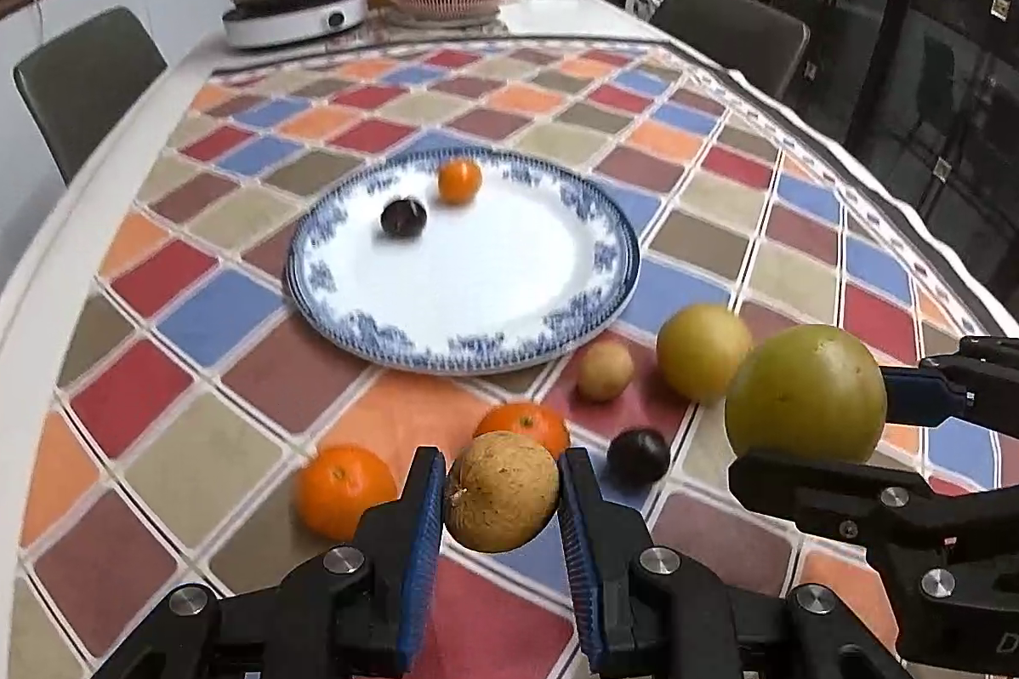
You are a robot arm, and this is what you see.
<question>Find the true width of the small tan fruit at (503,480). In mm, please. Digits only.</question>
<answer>25</answer>
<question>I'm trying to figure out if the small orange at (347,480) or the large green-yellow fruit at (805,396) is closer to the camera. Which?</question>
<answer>large green-yellow fruit</answer>
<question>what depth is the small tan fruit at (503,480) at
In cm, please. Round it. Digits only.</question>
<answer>10</answer>
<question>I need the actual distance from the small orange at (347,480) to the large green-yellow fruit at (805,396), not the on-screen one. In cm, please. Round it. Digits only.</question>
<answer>16</answer>
